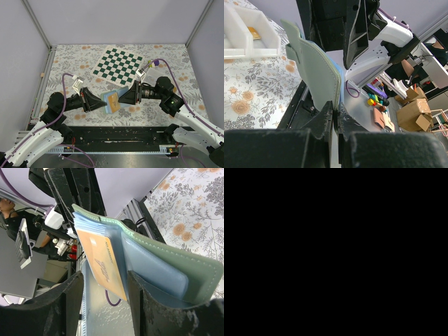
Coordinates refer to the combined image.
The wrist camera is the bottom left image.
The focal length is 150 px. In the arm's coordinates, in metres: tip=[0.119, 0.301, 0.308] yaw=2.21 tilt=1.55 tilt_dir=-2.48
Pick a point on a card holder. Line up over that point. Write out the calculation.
Card holder: pixel (173, 262)
Spot straight below the gripper: (111, 274)
Error right in the image ~ 0.066 m
Error up in the image ~ -0.022 m (measured parallel to the ground, though from here the point appears above the landing spot)
Image right, in the arm's axes = (cos(yaw), sin(yaw)) = (cos(2.21), sin(2.21)) = (-0.597, 0.803)
Image up, in the arm's axes = (-sin(yaw), cos(yaw)) = (-0.803, -0.597)
Move = error right * image right + error up * image up = 0.066 * (-0.597, 0.803) + (-0.022) * (-0.803, -0.597) = (-0.022, 0.066) m
Goal = tip + move = (0.119, 0.301) + (-0.022, 0.066) = (0.097, 0.367) m
Distance to move = sqrt((-0.022)**2 + 0.066**2) = 0.070 m
Already lined up (within 0.02 m)? 0.070 >= 0.02, so no
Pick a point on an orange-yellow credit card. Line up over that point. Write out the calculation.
Orange-yellow credit card: pixel (103, 262)
Spot straight below the gripper: (111, 274)
Error right in the image ~ 0.000 m
Error up in the image ~ 0.011 m
Image right, in the arm's axes = (cos(yaw), sin(yaw)) = (cos(2.21), sin(2.21)) = (-0.597, 0.803)
Image up, in the arm's axes = (-sin(yaw), cos(yaw)) = (-0.803, -0.597)
Move = error right * image right + error up * image up = 0.000 * (-0.597, 0.803) + 0.011 * (-0.803, -0.597) = (-0.009, -0.007) m
Goal = tip + move = (0.119, 0.301) + (-0.009, -0.007) = (0.110, 0.294) m
Distance to move = sqrt((-0.009)**2 + (-0.007)**2) = 0.011 m
Already lined up (within 0.02 m)? 0.011 < 0.02, so yes
